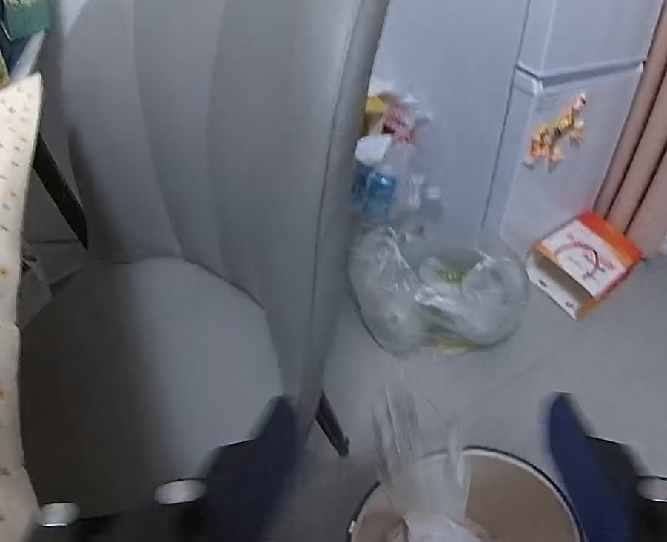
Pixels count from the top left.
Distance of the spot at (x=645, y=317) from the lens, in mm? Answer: 1010 millimeters.
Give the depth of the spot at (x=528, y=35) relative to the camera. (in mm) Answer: 652 millimeters.
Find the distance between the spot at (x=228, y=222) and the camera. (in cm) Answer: 52.9 centimeters.
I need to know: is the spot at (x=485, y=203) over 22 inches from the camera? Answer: Yes.
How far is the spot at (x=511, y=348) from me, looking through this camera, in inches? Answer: 39.0 inches.
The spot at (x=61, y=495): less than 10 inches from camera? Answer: No.
